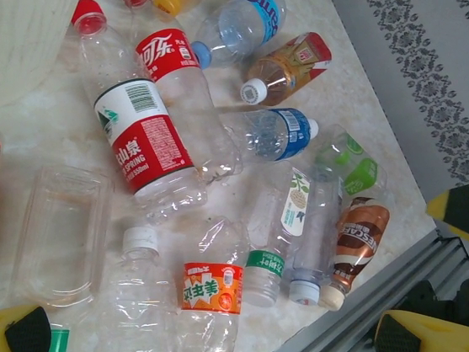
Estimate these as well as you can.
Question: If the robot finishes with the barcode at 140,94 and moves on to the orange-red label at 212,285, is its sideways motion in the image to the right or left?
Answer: right

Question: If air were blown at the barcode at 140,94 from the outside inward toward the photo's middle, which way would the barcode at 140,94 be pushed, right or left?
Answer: right

